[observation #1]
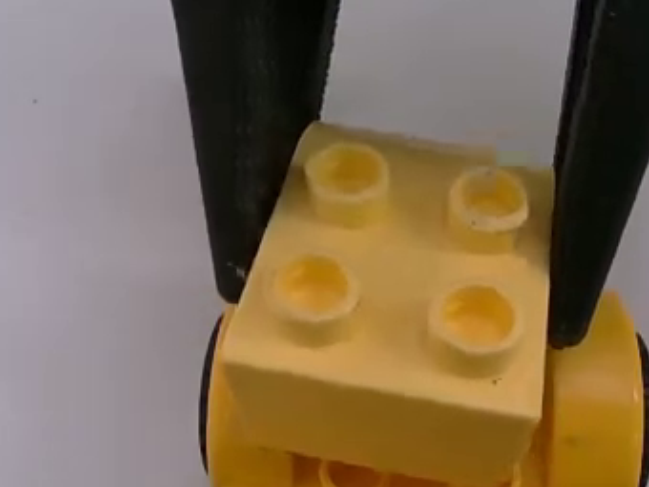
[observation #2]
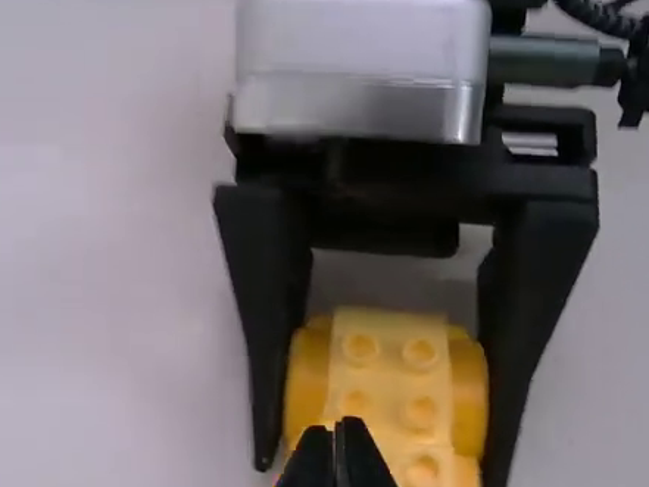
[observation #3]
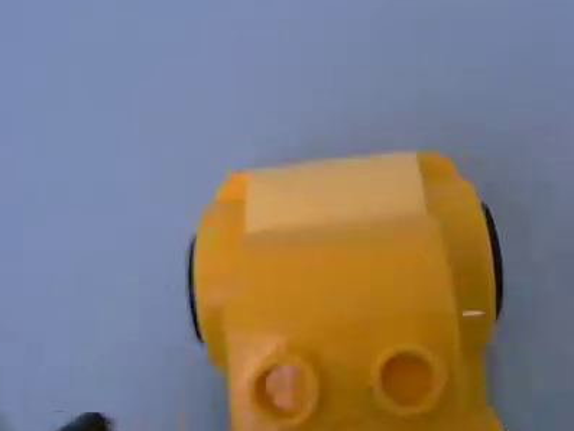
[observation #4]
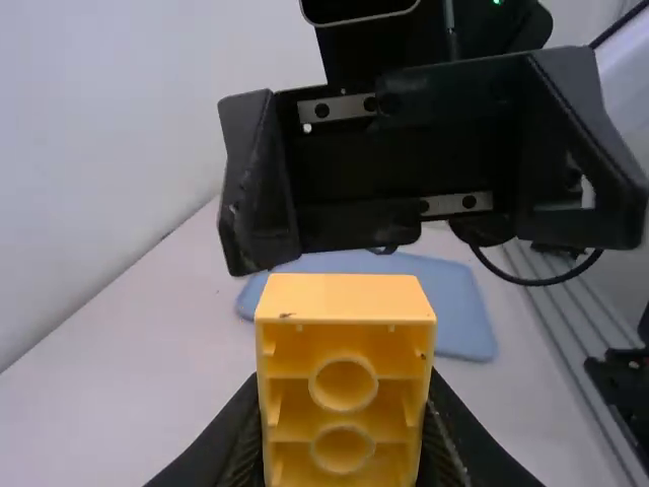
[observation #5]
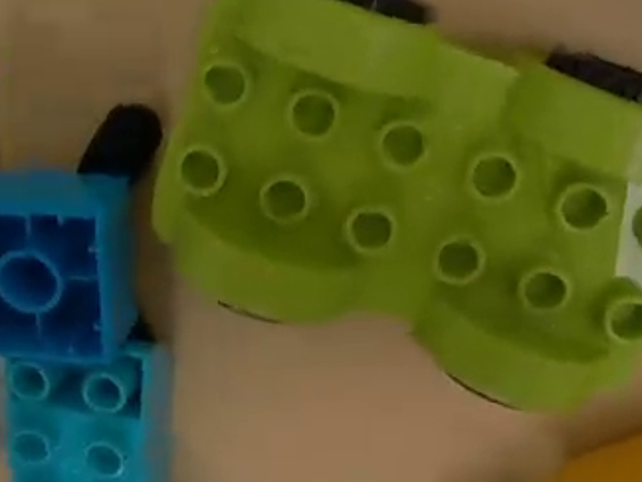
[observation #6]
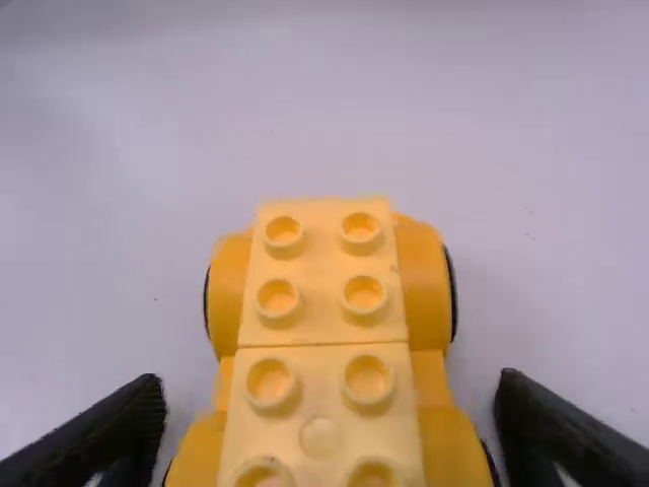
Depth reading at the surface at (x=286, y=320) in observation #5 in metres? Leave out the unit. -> 0.144
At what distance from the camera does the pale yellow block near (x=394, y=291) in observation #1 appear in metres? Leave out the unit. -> 0.079
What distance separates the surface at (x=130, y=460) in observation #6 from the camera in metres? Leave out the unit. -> 0.082
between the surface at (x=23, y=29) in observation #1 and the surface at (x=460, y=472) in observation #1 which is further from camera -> surface at (x=23, y=29) in observation #1
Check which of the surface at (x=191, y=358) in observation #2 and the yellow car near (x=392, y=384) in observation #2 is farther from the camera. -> surface at (x=191, y=358) in observation #2
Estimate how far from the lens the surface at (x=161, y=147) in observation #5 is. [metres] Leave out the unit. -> 0.163
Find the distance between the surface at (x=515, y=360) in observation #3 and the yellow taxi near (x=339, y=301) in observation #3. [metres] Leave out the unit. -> 0.070
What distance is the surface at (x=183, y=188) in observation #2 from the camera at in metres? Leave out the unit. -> 0.249
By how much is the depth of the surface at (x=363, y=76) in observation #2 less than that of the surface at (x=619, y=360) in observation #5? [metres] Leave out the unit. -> 0.054
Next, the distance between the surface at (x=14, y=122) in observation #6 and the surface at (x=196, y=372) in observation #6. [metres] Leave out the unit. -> 0.183
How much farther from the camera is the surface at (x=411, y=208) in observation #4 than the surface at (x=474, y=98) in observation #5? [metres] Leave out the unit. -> 0.025
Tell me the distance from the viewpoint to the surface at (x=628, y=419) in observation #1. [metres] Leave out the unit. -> 0.088
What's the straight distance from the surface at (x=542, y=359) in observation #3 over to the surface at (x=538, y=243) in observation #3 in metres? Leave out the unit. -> 0.028
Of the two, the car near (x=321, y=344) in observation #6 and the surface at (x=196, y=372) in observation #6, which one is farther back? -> surface at (x=196, y=372) in observation #6
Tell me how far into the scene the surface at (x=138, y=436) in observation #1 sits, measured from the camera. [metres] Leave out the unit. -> 0.126
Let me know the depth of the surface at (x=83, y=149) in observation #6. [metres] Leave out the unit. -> 0.184
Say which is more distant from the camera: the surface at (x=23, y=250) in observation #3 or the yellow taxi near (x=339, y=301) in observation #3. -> surface at (x=23, y=250) in observation #3
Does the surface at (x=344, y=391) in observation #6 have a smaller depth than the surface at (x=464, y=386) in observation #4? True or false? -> True.
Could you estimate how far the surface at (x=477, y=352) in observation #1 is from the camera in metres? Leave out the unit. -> 0.070
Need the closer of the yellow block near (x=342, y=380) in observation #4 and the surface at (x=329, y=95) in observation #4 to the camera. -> yellow block near (x=342, y=380) in observation #4
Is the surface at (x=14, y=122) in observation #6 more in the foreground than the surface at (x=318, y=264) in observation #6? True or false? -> False.
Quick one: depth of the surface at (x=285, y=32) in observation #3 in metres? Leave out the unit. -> 0.151
